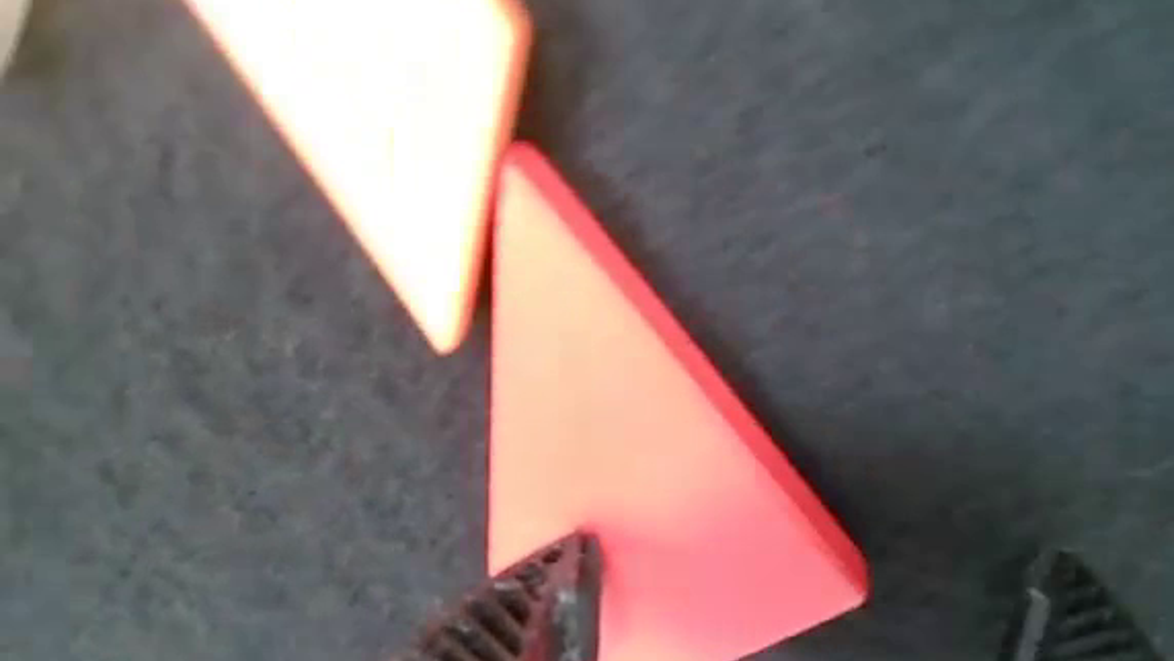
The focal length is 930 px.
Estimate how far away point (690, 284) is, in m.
0.100
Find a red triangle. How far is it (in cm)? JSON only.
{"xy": [622, 436], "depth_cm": 11.0}
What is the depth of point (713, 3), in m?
0.085
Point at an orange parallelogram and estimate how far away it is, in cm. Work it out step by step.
Pixel: (384, 66)
Endpoints: (302, 160), (520, 3)
Span in pixels = √((520 - 302)² + (160 - 3)²) = 269 px
True span ≈ 2.8 cm
Distance = focal length × true span / span in pixels = 930 × 2.8 / 269 = 9.7 cm
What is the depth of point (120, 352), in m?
0.115
